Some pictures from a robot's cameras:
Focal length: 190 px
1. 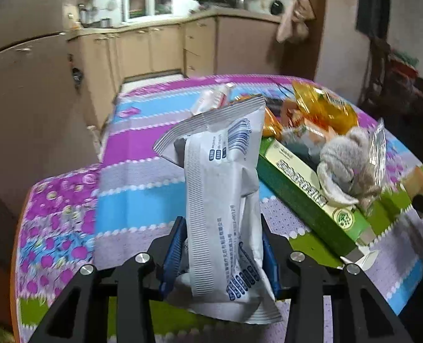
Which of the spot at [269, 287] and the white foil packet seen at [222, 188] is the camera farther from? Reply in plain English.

For the spot at [269, 287] versus the white foil packet seen at [222, 188], the deeper object is the white foil packet seen at [222, 188].

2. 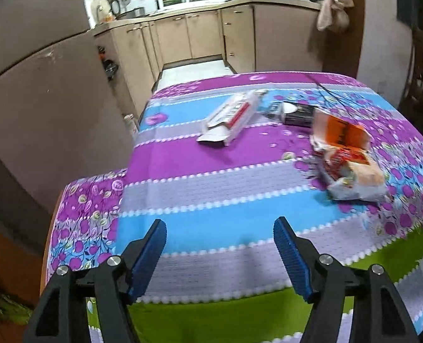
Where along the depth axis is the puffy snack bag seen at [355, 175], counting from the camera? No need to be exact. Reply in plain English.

The image puts the puffy snack bag seen at [355, 175] at a depth of 6 inches.

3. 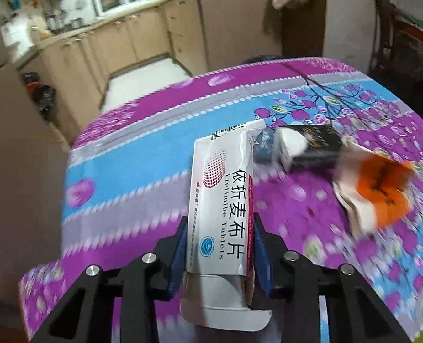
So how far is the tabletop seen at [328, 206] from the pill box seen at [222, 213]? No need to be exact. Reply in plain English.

Taking depth into account, the tabletop seen at [328, 206] and the pill box seen at [222, 213] are 4 inches apart.

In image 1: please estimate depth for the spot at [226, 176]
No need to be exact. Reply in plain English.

Measured from the camera, the spot at [226, 176] is 4 inches away.

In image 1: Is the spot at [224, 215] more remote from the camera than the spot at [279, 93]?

No.

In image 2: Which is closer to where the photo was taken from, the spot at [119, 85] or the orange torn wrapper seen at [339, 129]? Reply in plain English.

Checking the spot at [119, 85] against the orange torn wrapper seen at [339, 129], the one with less depth is the orange torn wrapper seen at [339, 129].

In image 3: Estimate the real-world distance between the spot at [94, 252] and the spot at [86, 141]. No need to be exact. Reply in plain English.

The direct distance between the spot at [94, 252] and the spot at [86, 141] works out to 7 inches.

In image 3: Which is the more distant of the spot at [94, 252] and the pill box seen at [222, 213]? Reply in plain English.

Depth comparison of the spot at [94, 252] and the pill box seen at [222, 213]: the farther is the spot at [94, 252].

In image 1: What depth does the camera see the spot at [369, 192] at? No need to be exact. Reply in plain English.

The depth of the spot at [369, 192] is 6 inches.

